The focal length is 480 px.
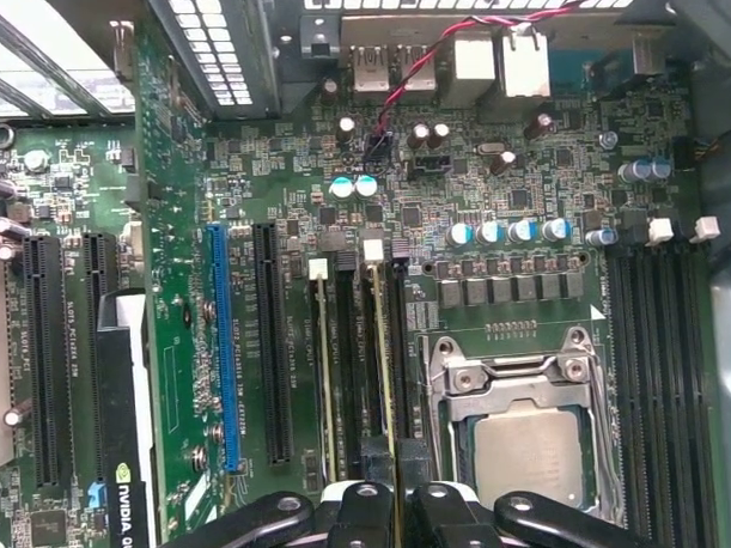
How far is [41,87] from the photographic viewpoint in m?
0.154

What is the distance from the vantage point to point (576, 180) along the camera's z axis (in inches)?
7.87

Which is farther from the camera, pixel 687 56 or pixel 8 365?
pixel 687 56

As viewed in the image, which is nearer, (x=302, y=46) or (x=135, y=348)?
(x=135, y=348)

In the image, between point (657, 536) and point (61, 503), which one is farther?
point (657, 536)

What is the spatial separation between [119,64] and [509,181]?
0.146 meters

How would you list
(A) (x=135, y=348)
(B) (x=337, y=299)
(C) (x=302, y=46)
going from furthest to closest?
(B) (x=337, y=299)
(C) (x=302, y=46)
(A) (x=135, y=348)

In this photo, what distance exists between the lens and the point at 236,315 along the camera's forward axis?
0.183 metres

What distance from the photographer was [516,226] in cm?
18.9

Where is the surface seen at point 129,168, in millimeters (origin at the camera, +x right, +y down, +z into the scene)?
(-90, -41, 180)

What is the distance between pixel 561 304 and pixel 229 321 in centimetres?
13.5

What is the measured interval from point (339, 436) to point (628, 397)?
122 millimetres

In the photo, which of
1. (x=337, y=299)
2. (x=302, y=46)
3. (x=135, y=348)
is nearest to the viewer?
(x=135, y=348)

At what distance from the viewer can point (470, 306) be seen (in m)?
0.193

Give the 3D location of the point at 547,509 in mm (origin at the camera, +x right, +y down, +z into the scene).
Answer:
(41, 53, 105)

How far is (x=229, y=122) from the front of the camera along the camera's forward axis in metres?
0.186

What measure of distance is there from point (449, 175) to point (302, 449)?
124 millimetres

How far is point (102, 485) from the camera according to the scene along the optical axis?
0.163 meters

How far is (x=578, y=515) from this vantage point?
0.338ft

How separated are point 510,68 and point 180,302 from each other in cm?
13.6

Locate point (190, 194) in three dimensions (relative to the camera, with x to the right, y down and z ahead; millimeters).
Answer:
(-55, -25, 148)

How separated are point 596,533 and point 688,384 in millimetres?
138

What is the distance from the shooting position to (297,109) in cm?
18.9
